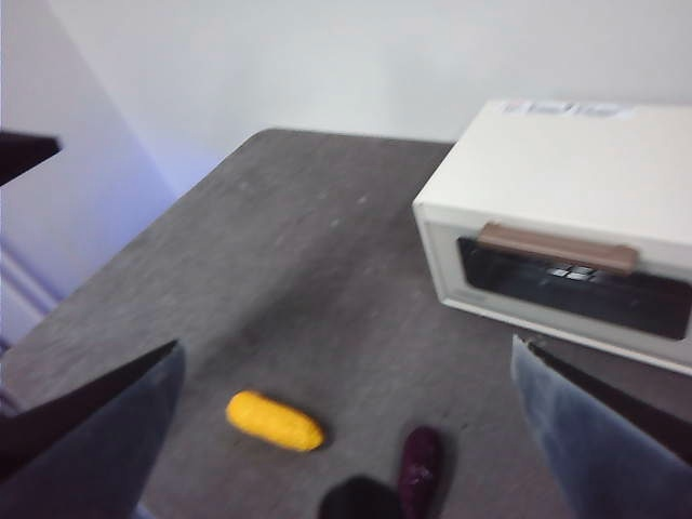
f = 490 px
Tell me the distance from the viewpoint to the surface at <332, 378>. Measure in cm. ~63 cm
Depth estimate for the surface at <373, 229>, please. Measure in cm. ~81 cm
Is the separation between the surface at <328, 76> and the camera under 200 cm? yes
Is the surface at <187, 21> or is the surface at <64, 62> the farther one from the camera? the surface at <64, 62>
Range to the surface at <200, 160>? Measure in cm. ~146 cm
